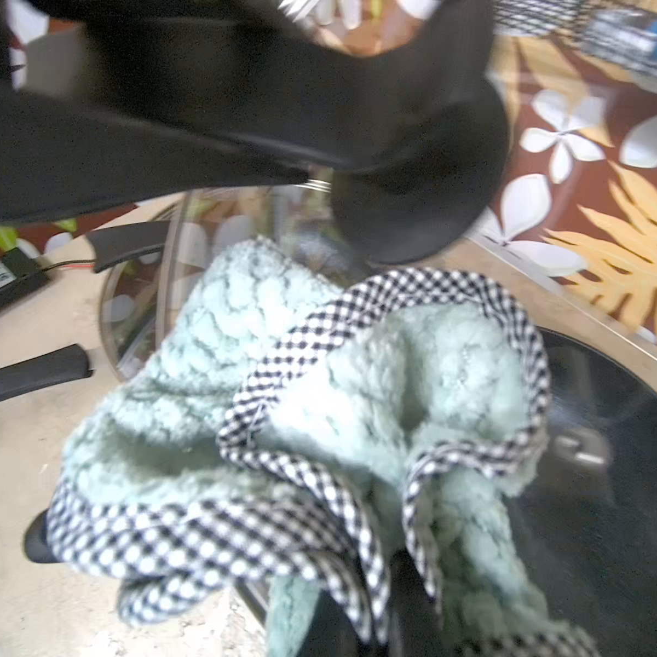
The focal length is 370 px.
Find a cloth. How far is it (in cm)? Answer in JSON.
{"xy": [383, 384], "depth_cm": 7.9}
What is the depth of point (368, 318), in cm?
8.2
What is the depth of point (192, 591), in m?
0.061
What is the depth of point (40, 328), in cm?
44.5
